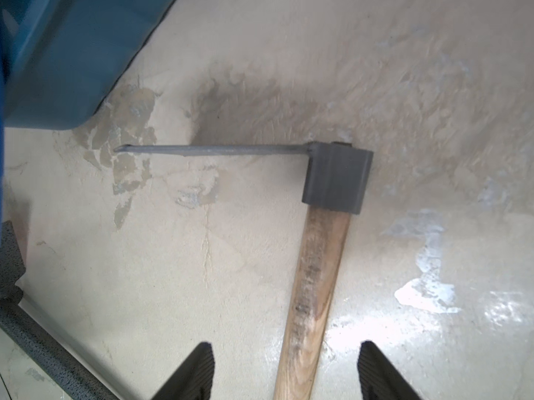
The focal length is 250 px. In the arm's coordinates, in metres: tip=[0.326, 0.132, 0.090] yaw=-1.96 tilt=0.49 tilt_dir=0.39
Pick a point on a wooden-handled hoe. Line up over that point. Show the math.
Wooden-handled hoe: pixel (313, 291)
Spot straight below the gripper: (318, 301)
Gap right in the picture ~ -0.003 m
Gap up in the picture ~ 0.006 m
Picture right, in the arm's axes = (cos(yaw), sin(yaw)) = (cos(-1.96), sin(-1.96)) = (-0.379, -0.925)
Picture up, in the arm's axes = (-sin(yaw), cos(yaw)) = (0.925, -0.379)
Move = gap right * picture right + gap up * picture up = -0.003 * (-0.379, -0.925) + 0.006 * (0.925, -0.379) = (0.007, 0.001) m
Goal = tip + move = (0.326, 0.132) + (0.007, 0.001) = (0.333, 0.133) m
Distance to move = sqrt(0.007**2 + 0.001**2) = 0.007 m
Lined up before the move (within 0.02 m)? 0.007 < 0.02, so yes
